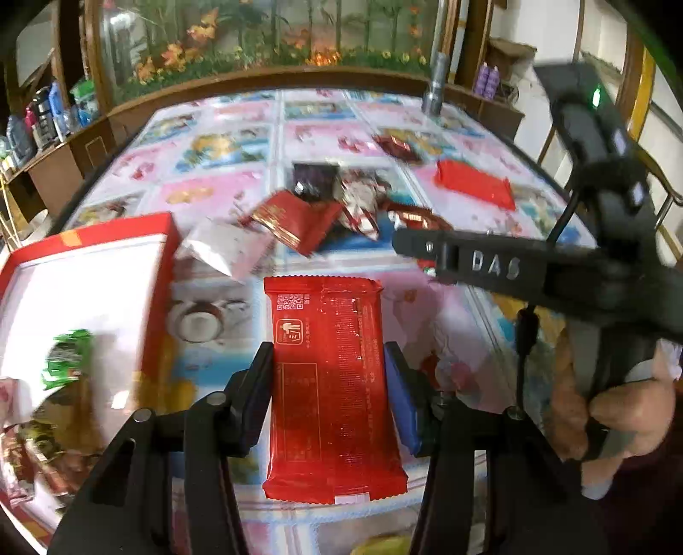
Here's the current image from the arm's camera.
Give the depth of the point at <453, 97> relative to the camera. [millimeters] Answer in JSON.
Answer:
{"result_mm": 1078}
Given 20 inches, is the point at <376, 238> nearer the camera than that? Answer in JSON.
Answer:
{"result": true}
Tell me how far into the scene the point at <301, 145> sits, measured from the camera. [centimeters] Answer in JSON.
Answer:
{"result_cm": 30.4}
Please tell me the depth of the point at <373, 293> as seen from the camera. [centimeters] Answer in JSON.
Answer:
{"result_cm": 12.4}
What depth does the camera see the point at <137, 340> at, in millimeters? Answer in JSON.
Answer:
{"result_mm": 133}
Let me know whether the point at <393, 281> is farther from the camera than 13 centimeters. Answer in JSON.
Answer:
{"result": true}
